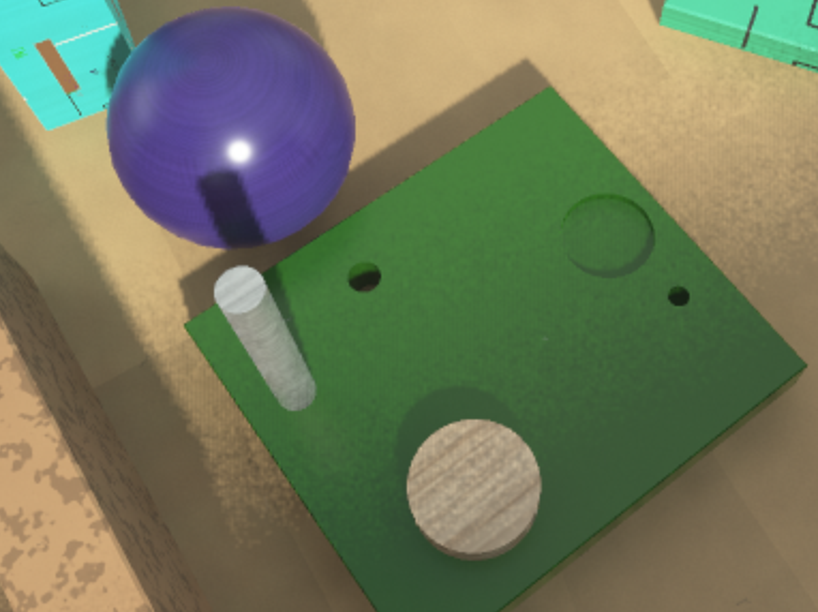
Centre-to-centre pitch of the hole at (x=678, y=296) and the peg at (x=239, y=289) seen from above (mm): 106
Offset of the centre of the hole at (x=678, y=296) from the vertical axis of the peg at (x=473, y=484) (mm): 77
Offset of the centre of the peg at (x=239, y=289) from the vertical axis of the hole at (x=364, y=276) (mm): 36
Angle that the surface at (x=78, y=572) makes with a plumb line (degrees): 90
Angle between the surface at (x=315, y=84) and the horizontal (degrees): 52
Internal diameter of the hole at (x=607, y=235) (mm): 26
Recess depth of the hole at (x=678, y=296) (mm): 8
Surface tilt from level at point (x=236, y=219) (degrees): 77
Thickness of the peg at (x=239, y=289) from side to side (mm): 11
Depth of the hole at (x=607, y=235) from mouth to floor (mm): 3
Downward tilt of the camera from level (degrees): 68
